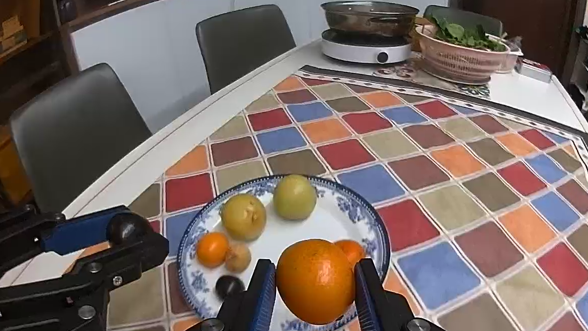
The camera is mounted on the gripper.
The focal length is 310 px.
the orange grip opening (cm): 2.7
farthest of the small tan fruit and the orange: small tan fruit
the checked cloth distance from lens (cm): 34.7
